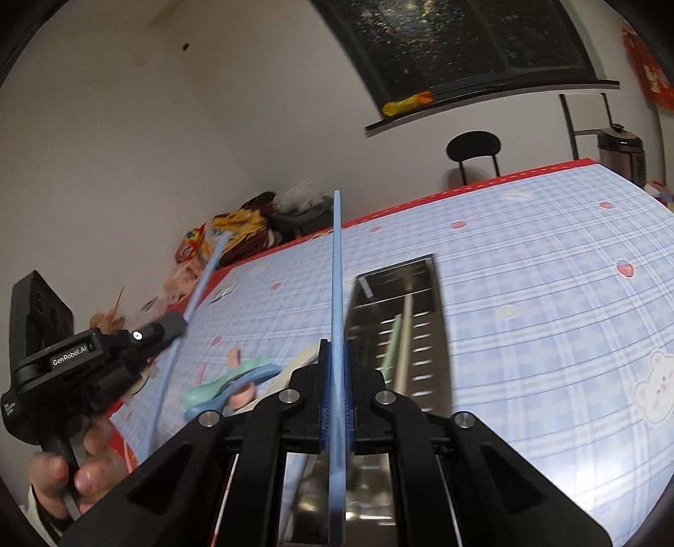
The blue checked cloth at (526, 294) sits 20.5 centimetres from the camera.
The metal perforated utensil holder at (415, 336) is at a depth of 24.1 centimetres.
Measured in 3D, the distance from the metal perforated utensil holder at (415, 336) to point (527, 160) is 126.9 centimetres.
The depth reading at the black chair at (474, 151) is 84.9 centimetres.
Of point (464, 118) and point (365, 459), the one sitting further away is point (464, 118).
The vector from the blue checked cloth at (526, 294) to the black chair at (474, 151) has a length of 91.6 centimetres.
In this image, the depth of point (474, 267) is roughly 27.9 centimetres.
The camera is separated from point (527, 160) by 91.0 centimetres.
